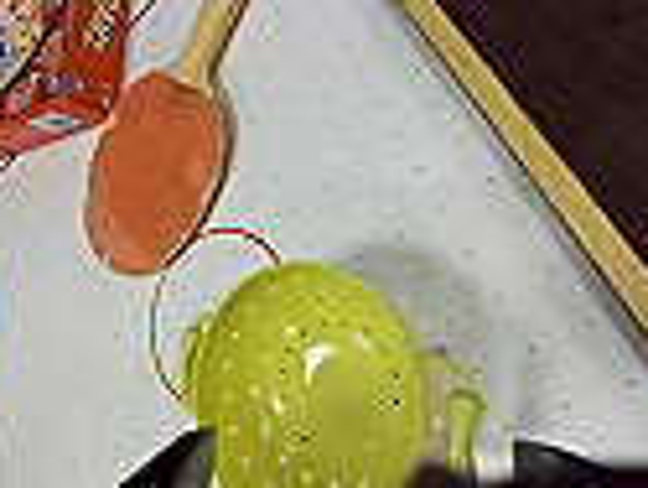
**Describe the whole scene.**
A shiny yellow-green bowl with handles sits on a white surface dotted with small dark marks, next to a paddle-shaped object with an orange-red face and a thin red curved line. Part of a red printed box is in the top left corner, and a dark area with a light wood-coloured edge is at the top right. Dark gripper parts show along the bottom edge.

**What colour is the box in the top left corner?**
Mostly red

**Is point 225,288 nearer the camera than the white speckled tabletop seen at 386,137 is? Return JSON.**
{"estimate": false}

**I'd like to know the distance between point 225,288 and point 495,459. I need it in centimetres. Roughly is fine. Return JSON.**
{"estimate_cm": 18}

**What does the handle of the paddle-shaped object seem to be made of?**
Light-coloured wood

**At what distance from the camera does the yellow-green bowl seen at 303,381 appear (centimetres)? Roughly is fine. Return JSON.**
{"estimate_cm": 26}

